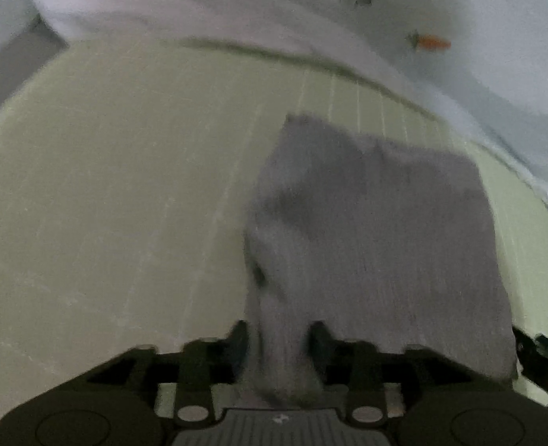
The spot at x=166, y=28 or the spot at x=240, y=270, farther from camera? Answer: Probably the spot at x=166, y=28.
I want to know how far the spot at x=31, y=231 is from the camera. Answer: 0.158 m or so.
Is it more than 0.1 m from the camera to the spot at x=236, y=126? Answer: yep
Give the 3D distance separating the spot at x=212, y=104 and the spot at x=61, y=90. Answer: I'd say 0.178 m.
